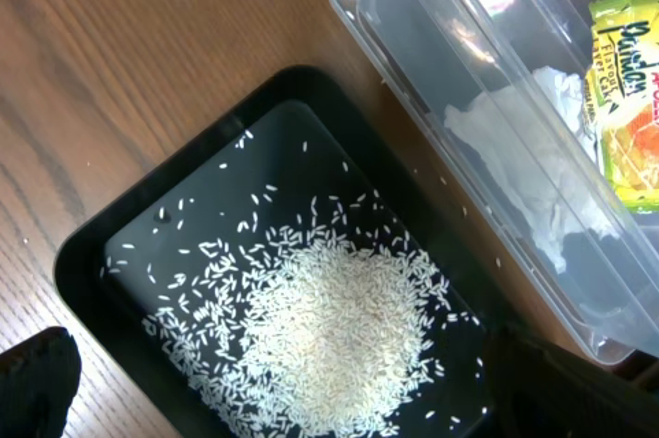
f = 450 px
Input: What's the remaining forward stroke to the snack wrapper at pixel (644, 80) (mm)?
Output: 187 mm
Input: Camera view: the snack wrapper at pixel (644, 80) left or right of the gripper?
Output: Right
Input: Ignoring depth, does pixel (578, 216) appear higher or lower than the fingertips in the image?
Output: Higher
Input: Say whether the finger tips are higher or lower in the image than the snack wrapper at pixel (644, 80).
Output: Lower
